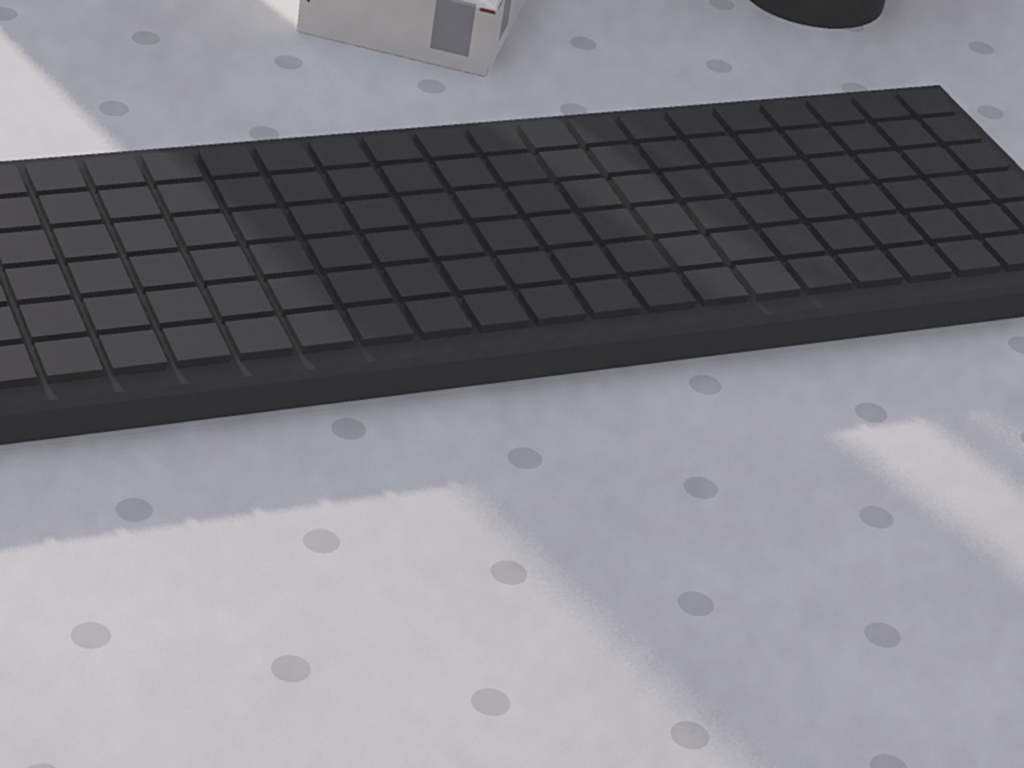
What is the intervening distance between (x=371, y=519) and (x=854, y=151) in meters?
0.266

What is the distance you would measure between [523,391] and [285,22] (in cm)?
23.3

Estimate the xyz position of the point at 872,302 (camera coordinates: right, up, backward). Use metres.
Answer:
(0.116, 0.026, -0.792)

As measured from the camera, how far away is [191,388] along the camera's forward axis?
70.6 centimetres

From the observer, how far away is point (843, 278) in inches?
31.31

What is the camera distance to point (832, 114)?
88.3cm

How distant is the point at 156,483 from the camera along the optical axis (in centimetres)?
69.0

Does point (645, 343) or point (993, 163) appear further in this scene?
point (993, 163)

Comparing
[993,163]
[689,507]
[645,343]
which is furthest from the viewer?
[993,163]

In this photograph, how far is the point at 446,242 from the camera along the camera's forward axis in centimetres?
77.9

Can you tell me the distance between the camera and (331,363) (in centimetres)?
72.3

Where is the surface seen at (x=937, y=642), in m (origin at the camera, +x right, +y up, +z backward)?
(0.118, -0.072, -0.682)

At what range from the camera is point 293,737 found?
2.025 ft

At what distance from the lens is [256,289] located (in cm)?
74.3

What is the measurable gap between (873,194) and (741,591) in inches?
8.09

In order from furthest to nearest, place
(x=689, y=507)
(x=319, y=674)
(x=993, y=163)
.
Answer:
1. (x=993, y=163)
2. (x=689, y=507)
3. (x=319, y=674)

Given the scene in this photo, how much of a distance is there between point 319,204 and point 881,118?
0.222 m

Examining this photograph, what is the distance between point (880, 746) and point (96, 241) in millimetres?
285

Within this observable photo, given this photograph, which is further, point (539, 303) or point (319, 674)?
point (539, 303)

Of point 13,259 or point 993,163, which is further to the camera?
point 993,163

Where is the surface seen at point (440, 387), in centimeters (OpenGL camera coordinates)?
(-2.2, -0.1, -74.1)

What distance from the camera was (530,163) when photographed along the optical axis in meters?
0.826

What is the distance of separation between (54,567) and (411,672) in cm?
10.0
